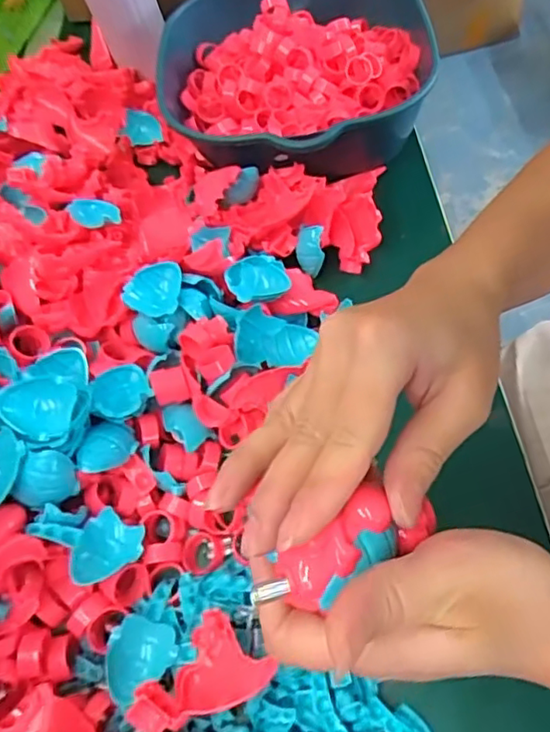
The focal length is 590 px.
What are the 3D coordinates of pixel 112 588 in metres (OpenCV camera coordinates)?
(-0.097, 0.137, 0.403)

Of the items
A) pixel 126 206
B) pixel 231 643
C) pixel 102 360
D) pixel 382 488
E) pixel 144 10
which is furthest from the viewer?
pixel 144 10

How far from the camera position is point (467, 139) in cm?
151.5

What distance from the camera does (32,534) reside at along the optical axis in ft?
1.270

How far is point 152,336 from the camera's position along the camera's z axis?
0.457 meters

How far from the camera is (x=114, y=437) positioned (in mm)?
417

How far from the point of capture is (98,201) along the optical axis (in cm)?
51.1

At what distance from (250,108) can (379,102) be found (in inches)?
4.69

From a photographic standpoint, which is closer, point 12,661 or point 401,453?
point 401,453

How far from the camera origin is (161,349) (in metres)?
0.457

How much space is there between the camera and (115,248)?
46.9 centimetres

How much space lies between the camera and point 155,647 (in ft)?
1.276

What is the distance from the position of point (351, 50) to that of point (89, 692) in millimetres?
541

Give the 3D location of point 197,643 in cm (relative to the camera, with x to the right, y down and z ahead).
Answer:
(-4.2, 16.3, 38.0)

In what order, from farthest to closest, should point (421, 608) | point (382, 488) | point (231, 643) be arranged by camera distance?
point (231, 643) → point (382, 488) → point (421, 608)

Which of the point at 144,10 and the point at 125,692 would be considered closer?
the point at 125,692

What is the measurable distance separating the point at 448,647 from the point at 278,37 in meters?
0.500

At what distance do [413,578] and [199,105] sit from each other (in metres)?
0.490

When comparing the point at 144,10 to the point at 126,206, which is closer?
the point at 126,206

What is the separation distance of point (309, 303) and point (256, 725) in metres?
0.280

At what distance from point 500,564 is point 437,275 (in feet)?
0.409

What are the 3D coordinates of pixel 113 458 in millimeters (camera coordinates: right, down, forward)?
(-101, 58, 411)

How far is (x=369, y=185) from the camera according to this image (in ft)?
1.693
